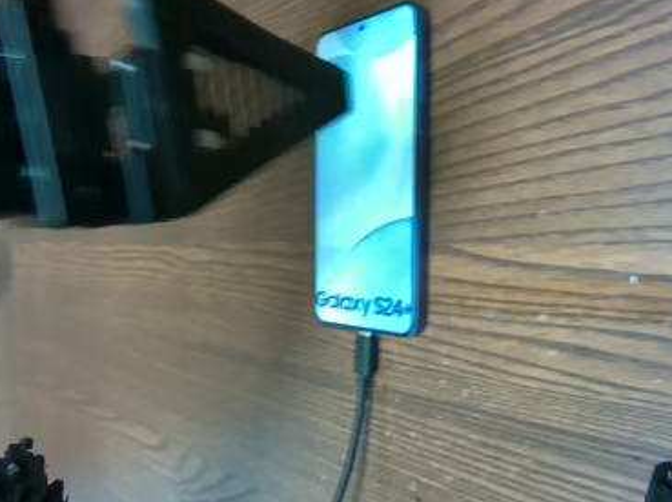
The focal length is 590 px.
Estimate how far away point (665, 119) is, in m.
0.205
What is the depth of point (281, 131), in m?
0.190
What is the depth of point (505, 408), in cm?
25.4
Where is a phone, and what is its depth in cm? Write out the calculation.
Position in the image: (372, 144)
Opposite edges: (369, 329), (373, 15)
Apparent span = sqrt((373 - 369)^2 + (329 - 15)^2) = 314 px
True span ≈ 15.5 cm
Distance from the camera = focal length * true span / apparent span = 590 * 15.5 / 314 = 29.1 cm
